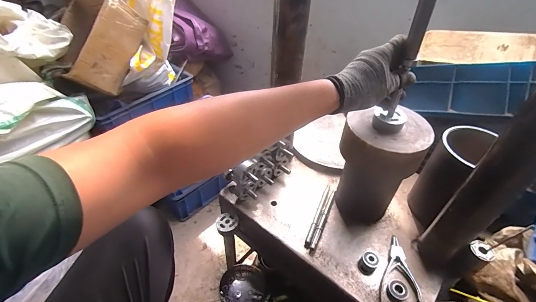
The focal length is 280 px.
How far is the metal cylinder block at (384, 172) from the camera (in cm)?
56.2
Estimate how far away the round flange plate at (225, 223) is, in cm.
62.2
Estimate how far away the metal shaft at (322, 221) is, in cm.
59.5
